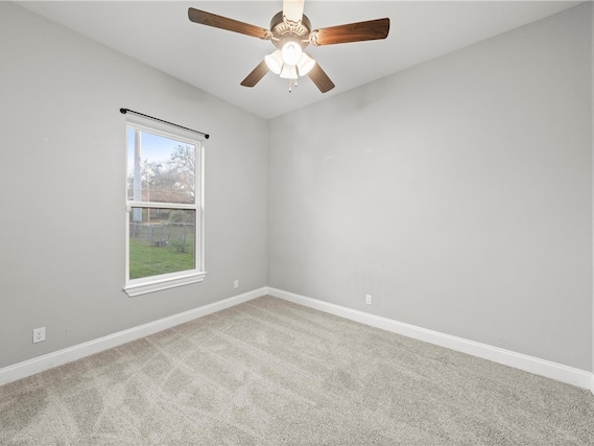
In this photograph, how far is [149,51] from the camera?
8.33 feet

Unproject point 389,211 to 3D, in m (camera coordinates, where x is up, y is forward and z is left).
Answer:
(0.13, 2.94, -1.09)

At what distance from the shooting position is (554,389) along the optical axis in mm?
1909

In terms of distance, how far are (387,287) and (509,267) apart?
3.77 ft

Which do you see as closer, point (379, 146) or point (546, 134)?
point (546, 134)

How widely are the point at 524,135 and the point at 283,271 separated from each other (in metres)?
3.26

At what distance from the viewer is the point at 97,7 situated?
202 cm

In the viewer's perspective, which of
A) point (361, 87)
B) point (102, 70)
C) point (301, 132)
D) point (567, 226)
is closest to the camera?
point (567, 226)

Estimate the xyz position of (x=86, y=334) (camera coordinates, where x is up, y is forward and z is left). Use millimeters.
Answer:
(-1041, 2347, 1965)

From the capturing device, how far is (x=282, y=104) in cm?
368

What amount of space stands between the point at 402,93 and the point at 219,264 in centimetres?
315

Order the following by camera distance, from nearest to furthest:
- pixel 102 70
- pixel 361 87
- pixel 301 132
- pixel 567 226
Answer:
1. pixel 567 226
2. pixel 102 70
3. pixel 361 87
4. pixel 301 132

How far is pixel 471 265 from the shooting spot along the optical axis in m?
2.43

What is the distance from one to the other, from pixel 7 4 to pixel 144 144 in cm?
131

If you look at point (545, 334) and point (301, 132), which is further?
point (301, 132)

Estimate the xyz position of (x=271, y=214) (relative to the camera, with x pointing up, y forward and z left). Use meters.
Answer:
(0.14, 4.23, 0.42)

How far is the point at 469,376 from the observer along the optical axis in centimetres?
207

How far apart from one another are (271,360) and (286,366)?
0.51 ft

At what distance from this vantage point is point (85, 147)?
2333 mm

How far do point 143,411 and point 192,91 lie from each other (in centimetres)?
328

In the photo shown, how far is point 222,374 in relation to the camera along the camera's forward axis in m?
2.08

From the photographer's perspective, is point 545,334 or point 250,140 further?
point 250,140

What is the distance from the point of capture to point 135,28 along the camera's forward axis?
2.24 metres
